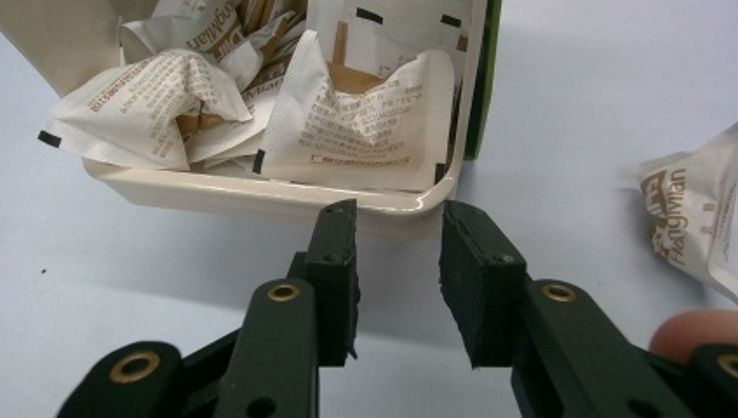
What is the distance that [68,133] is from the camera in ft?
0.315

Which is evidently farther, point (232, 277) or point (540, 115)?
point (540, 115)

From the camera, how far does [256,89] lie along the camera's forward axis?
0.434 ft

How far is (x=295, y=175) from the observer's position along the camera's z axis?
0.098m

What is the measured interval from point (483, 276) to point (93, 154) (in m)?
0.100

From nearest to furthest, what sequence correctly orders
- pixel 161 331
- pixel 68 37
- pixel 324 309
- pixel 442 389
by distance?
pixel 324 309 → pixel 68 37 → pixel 442 389 → pixel 161 331

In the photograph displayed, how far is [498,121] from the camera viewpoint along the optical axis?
7.68 inches

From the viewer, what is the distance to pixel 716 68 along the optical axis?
193 mm

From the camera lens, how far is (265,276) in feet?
0.550

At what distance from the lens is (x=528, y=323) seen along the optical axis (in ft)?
0.222

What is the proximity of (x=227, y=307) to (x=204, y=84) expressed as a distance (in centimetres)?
9.3

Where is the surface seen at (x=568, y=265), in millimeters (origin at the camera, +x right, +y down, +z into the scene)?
(79, 23, 149)

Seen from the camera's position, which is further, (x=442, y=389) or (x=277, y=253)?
(x=277, y=253)

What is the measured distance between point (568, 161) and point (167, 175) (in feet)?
0.544

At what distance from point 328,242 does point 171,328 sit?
121mm

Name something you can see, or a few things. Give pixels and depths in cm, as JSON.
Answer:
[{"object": "box", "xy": [261, 199], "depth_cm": 9.8}]

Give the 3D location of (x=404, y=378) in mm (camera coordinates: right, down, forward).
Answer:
(13, 61, 136)

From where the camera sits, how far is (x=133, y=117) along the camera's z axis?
0.098 metres
